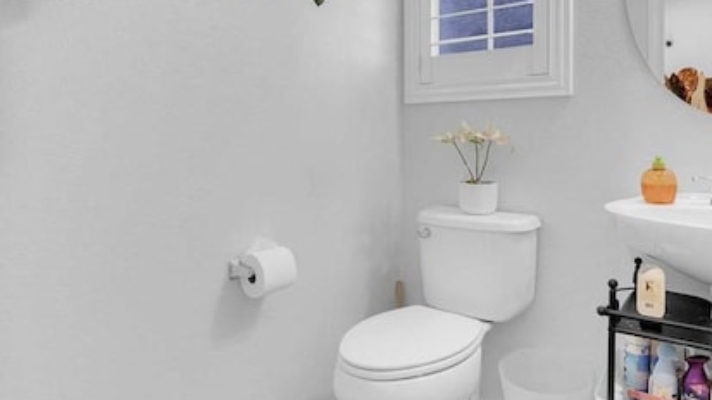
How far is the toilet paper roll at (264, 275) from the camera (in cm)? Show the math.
Endpoints: (240, 275), (298, 275)
True size ~ 16.1 cm
Apparent size = 298 - 240 = 58 px
Focal length ~ 530 px
Depth = focal length * true size / apparent size = 530 * 16.1 / 58 = 147.1 cm
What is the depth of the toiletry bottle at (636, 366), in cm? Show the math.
Endpoints: (637, 336), (635, 390)
True size ~ 14.1 cm
Apparent size = sqrt((637 - 635)**2 + (390 - 336)**2) = 54 px
Depth = focal length * true size / apparent size = 530 * 14.1 / 54 = 138.4 cm
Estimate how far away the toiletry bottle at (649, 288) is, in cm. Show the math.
Endpoints: (651, 265), (650, 317)
True size ~ 12.8 cm
Apparent size = sqrt((651 - 650)**2 + (317 - 265)**2) = 52 px
Depth = focal length * true size / apparent size = 530 * 12.8 / 52 = 130.5 cm
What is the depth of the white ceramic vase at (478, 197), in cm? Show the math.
Endpoints: (457, 197), (498, 197)
True size ~ 14.0 cm
Apparent size = 498 - 457 = 41 px
Depth = focal length * true size / apparent size = 530 * 14.0 / 41 = 181.0 cm
